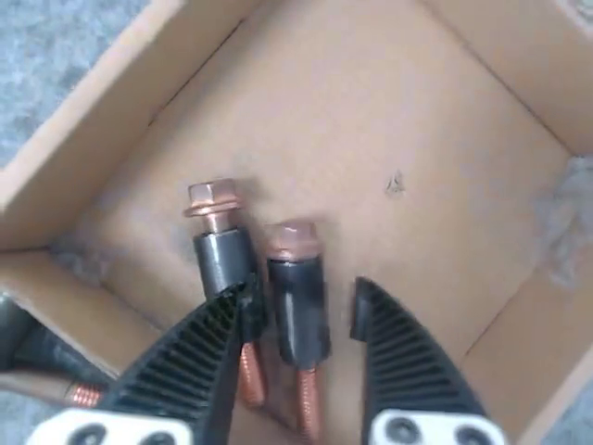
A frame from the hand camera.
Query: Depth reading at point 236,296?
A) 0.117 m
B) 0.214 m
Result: A) 0.117 m
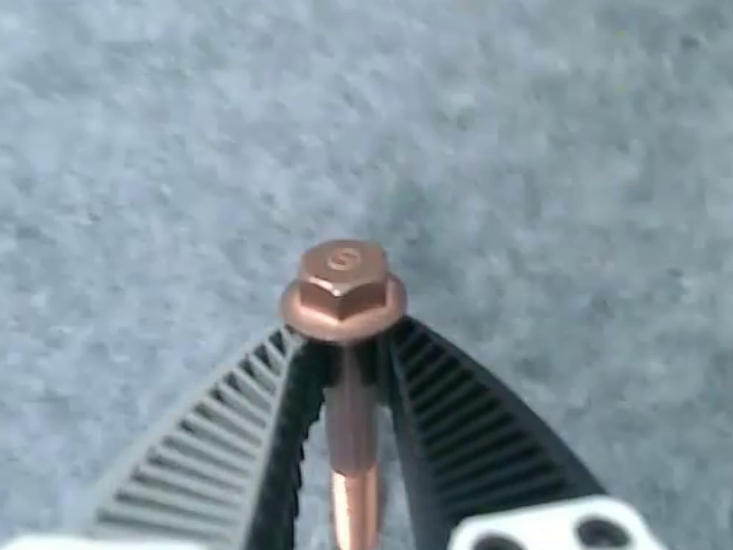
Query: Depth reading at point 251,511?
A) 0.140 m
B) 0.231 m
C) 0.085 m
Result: C) 0.085 m
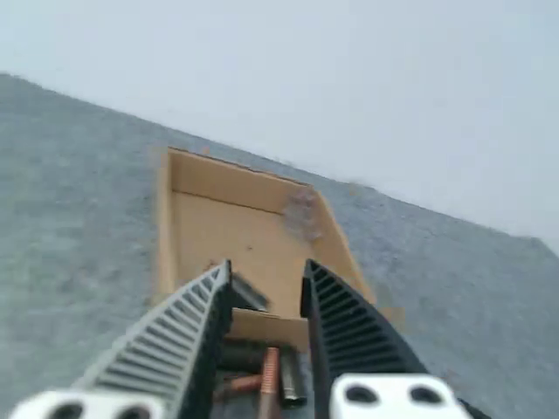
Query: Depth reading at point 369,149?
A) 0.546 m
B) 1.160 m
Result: A) 0.546 m
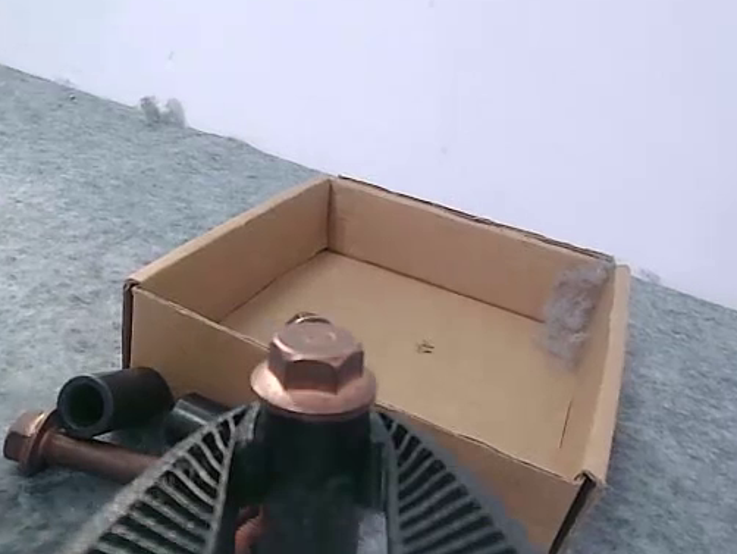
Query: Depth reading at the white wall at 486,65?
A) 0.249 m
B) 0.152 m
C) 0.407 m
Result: C) 0.407 m
